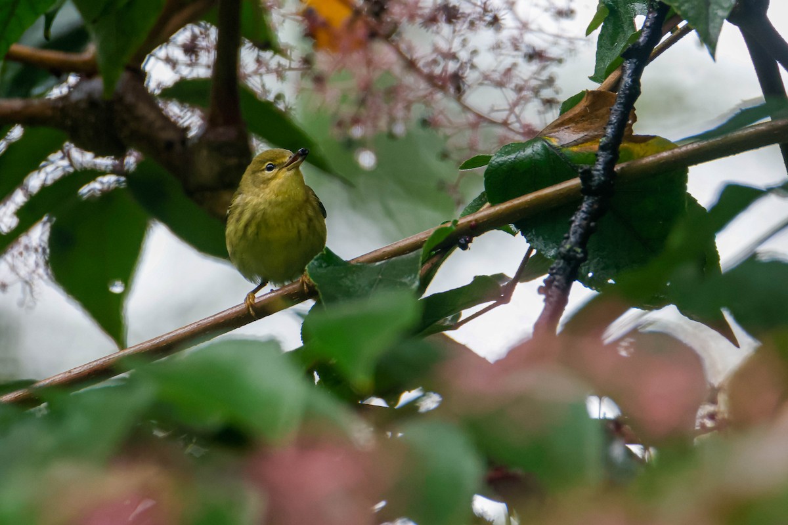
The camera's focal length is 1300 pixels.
Checking: how far is the dark shadowed leaf at pixel (255, 119) from my camera right now?
A. 105.1 centimeters B. 35.8 centimeters C. 61.3 centimeters
C
From the viewpoint of this shot, is pixel (707, 304) under 40 centimeters away?
A. No B. Yes
B
What's the straight distance from the dark shadowed leaf at pixel (255, 119) over to pixel (707, 304)?
A. 70.8 centimeters B. 35.6 centimeters
B
How much farther from the camera is pixel (42, 154) than pixel (734, 197)?
A. 18.0 centimeters B. 87.4 centimeters C. 51.7 centimeters D. 30.5 centimeters
D
Say how far pixel (734, 197) is from pixel (42, 154).
A. 39.1 centimeters B. 78.4 centimeters
A
